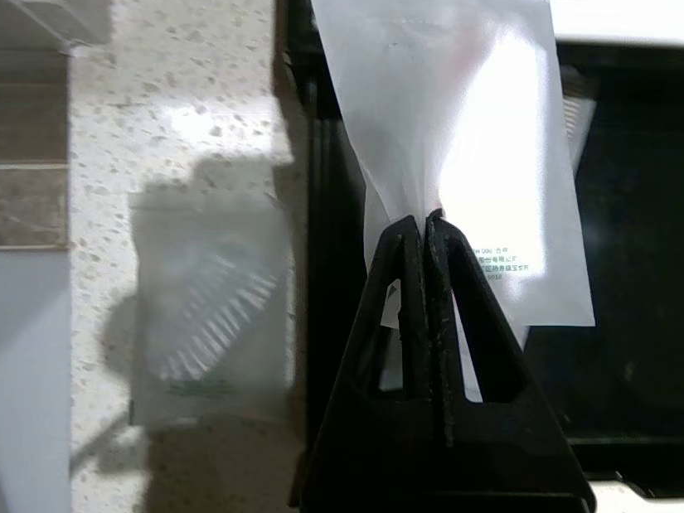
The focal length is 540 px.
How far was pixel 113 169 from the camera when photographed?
270mm

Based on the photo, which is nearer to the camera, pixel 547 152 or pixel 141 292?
pixel 547 152

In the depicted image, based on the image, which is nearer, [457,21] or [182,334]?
[457,21]

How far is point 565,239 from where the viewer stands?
140 millimetres

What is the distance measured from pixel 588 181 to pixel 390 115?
0.127 meters

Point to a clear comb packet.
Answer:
(210, 313)

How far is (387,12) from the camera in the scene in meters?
0.146

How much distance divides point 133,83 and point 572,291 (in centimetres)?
22.9

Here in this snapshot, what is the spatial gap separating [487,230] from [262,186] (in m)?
0.142

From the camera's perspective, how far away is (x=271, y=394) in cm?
25.2

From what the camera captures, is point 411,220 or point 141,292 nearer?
point 411,220

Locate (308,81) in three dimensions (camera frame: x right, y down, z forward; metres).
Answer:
(-0.012, -0.064, 0.198)

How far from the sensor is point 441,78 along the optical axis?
14.1 cm

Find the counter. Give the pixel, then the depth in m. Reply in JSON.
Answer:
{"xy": [176, 57], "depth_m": 0.267}

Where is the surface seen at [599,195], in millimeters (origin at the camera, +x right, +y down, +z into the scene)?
(112, -27, 226)

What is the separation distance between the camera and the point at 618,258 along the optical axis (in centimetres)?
22.8

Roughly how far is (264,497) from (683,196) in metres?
0.234

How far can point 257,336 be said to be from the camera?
25.3cm

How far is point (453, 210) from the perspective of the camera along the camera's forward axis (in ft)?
0.453

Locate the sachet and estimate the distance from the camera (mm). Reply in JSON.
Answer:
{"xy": [458, 139], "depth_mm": 140}
